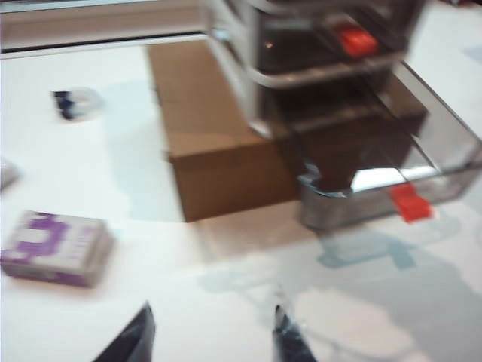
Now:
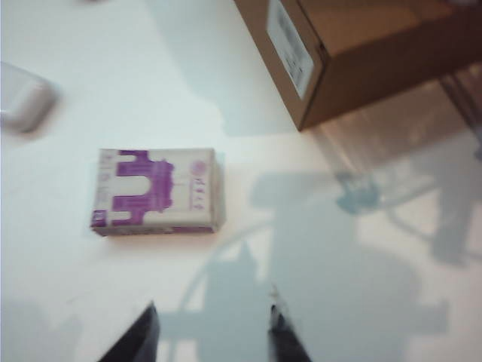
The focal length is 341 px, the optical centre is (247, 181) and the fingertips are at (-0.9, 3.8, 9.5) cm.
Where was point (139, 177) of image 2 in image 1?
[43, 231]
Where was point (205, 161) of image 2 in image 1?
[92, 226]
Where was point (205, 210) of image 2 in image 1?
[78, 261]
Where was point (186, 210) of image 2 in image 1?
[64, 258]
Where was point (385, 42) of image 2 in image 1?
[216, 156]
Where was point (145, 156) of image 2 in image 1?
[51, 217]
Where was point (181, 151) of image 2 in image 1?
[79, 218]
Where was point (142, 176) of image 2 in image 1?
[45, 230]
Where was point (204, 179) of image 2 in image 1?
[85, 239]
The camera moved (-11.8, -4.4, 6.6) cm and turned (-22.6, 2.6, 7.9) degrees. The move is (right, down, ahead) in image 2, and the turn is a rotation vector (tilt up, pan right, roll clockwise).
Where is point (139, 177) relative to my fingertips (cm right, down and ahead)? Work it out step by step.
Match in image 1: (43, 231)
Lens distortion: small
Corrected for the turn = (43, 231) rotated by (22.6, -2.6, -7.9) degrees = (20, 125)
Disparity in x = 20 − 139 = -119 px
Pixels from centre = 20 − 247 = -227 px
Depth = (focal length × move right − pixels from centre × move ahead) / disparity = (341 × (-11.8) − (-227) × 6.6) / (-119) = (-4023.8 − (-1498.2)) / (-119) = -2525.6 / (-119) = 21.2 cm
Right of the camera = (x − centre x) × depth / focal length = (139 − 247) × 21.2 / 341 = -6.7 cm
Down from the camera = (y − centre y) × depth / focal length = (177 − 181) × 21.2 / 341 = -0.2 cm
From the fingertips = (right, down, depth) − fingertips = (-6.7, -0.2, 21.2) − (-0.9, 3.8, 9.5) = (-5.8, -4.0, 11.7) cm
Would closing now pinch that exact spot? no
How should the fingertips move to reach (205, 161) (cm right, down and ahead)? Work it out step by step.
Match in image 1: (92, 226)
Lens distortion: small
Corrected for the turn = (92, 226) rotated by (22.6, -2.6, -7.9) degrees = (69, 112)
Disparity in x = 69 − 205 = -136 px
Pixels from centre = 69 − 247 = -178 px
Depth = (focal length × move right − pixels from centre × move ahead) / disparity = (341 × (-11.8) − (-178) × 6.6) / (-136) = (-4023.8 − (-1174.8)) / (-136) = -2849 / (-136) = 20.9 cm
Right of the camera = (x − centre x) × depth / focal length = (205 − 247) × 20.9 / 341 = -2.6 cm
Down from the camera = (y − centre y) × depth / focal length = (161 − 181) × 20.9 / 341 = -1.2 cm
From the fingertips = (right, down, depth) − fingertips = (-2.6, -1.2, 20.9) − (-0.9, 3.8, 9.5) = (-1.7, -5.0, 11.4) cm
Would closing now pinch that exact spot? no
